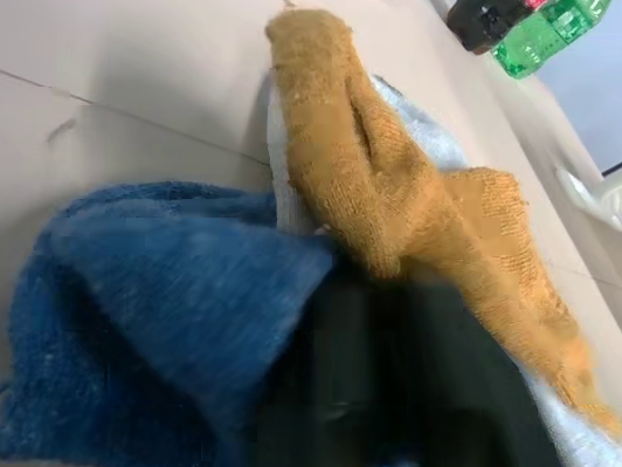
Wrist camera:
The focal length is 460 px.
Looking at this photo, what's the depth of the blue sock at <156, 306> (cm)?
That's 6.4 cm.

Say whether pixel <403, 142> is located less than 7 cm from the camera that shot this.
no

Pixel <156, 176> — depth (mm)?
Looks like 122 mm.

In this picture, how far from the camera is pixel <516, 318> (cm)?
Roughly 9.7 cm.

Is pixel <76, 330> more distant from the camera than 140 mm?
no

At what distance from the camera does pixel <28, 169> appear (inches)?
It's roughly 4.0 in from the lens.

